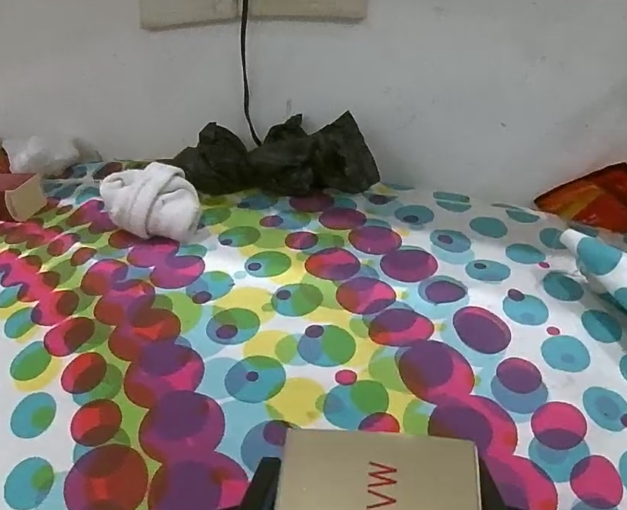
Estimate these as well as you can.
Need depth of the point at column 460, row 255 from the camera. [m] about 0.249 m
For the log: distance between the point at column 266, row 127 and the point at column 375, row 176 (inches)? about 3.9 in
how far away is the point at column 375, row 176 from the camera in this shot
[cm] about 29.0 cm
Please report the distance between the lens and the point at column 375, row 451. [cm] about 9.0 cm
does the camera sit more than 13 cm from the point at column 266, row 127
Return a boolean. true
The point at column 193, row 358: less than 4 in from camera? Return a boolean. false
